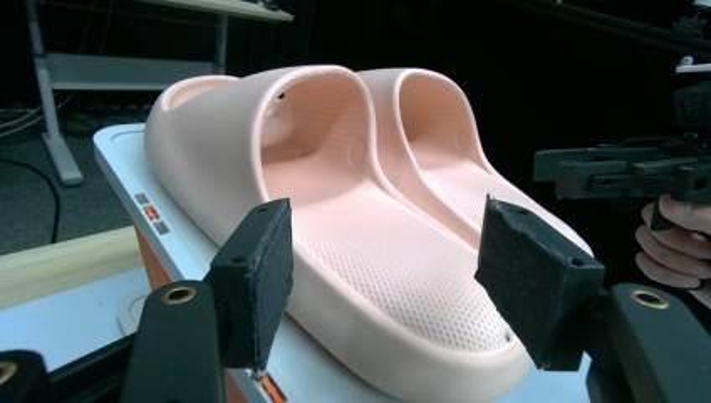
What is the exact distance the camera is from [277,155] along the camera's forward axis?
0.24m

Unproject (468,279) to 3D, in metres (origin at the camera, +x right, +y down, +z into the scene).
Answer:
(0.044, 0.031, 0.143)

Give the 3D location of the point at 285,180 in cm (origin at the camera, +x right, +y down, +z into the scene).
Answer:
(-4.0, -1.2, 21.0)

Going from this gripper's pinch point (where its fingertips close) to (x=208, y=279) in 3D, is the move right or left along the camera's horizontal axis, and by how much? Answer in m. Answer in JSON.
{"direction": "left", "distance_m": 0.038}

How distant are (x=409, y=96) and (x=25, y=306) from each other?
13.97 inches

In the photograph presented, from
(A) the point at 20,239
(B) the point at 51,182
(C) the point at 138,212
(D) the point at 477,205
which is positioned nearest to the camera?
(C) the point at 138,212

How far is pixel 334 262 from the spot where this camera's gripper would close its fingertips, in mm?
36

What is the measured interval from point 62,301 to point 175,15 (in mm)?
1927

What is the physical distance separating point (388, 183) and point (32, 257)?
38.6cm

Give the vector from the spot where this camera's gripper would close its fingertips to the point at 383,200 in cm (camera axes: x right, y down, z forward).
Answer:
(0.5, -0.8, 7.9)

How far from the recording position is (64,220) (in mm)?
1274

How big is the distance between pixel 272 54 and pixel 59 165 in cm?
138.8

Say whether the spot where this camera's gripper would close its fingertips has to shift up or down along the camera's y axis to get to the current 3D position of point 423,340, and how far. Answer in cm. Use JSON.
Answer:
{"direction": "down", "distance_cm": 3.8}

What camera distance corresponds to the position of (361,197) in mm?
193

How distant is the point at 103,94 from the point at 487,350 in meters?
2.37

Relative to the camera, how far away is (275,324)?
0.08 meters

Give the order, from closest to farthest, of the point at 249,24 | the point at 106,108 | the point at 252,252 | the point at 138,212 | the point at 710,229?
the point at 252,252, the point at 138,212, the point at 710,229, the point at 106,108, the point at 249,24

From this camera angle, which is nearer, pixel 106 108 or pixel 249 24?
pixel 106 108

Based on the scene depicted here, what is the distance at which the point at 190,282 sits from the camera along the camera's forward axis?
0.07 metres

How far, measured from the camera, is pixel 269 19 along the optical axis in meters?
1.60

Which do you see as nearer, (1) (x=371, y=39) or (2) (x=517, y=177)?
(2) (x=517, y=177)

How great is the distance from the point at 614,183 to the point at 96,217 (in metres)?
1.57

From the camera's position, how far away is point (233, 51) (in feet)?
7.29

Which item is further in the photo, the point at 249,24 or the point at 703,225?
the point at 249,24

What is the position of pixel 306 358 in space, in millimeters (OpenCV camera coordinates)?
(-19, 59, 138)

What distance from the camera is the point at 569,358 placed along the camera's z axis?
7.3 cm

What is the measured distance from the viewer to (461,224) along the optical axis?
0.20 metres
